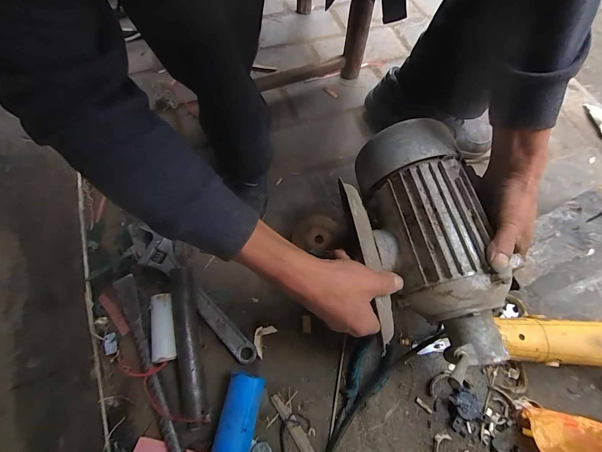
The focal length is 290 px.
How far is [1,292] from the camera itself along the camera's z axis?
348 mm

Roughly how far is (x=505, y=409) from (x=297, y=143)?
0.579m

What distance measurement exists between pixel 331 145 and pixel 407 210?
0.302m

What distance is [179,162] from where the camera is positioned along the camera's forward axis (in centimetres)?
24.0

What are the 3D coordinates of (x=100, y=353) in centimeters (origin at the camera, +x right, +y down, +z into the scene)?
(-30.7, 19.5, 44.6)

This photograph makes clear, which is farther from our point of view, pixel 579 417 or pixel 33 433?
pixel 579 417

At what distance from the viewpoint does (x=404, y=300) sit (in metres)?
0.382

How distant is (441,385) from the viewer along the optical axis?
1.454ft

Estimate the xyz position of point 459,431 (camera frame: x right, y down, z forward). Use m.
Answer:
(0.229, 0.297, 0.421)

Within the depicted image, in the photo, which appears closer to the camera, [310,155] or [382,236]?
[382,236]

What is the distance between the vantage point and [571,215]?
1.662 feet

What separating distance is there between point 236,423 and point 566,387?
0.503 metres

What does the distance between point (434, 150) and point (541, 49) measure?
0.138m

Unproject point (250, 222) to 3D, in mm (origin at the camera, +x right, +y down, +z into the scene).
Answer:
(-45, -3, 260)

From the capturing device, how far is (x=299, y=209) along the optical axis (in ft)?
1.823

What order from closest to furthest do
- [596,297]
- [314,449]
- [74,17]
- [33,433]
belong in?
[74,17] → [33,433] → [314,449] → [596,297]

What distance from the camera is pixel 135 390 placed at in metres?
0.436

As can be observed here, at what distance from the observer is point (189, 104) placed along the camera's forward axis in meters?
0.638

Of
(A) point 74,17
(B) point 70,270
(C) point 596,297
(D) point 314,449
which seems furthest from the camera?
(C) point 596,297

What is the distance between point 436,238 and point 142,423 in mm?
477

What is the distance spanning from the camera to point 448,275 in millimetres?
336

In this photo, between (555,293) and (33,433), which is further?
(555,293)

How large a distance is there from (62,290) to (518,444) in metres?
0.696
